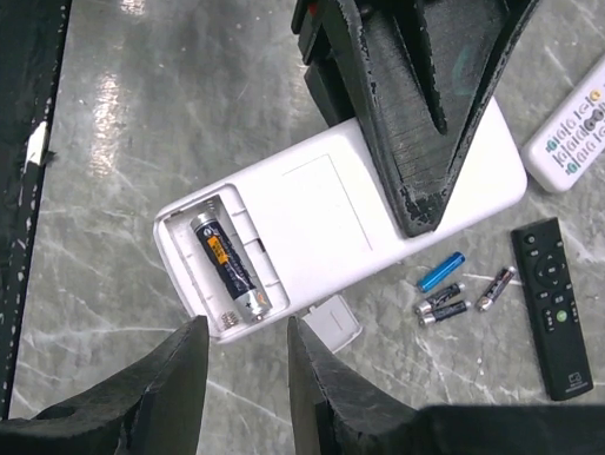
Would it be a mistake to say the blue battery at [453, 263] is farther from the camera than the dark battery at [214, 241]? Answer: No
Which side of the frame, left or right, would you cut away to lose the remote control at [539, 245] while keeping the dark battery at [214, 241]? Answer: Right
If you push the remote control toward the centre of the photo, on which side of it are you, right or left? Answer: Right
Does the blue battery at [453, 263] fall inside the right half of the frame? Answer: Yes
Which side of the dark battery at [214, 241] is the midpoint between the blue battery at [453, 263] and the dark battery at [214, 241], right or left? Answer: Right
